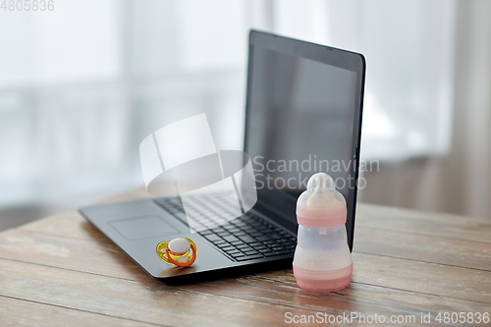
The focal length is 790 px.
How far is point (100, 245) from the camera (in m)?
1.06
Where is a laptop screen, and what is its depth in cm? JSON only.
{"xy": [299, 124], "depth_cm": 106.9}
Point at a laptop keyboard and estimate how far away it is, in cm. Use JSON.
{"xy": [237, 232], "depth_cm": 105.5}
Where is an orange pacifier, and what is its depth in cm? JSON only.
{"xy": [178, 251], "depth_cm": 92.4}
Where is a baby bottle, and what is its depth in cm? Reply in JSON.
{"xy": [322, 238], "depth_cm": 89.7}
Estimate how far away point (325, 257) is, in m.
0.90
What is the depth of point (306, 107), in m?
1.05
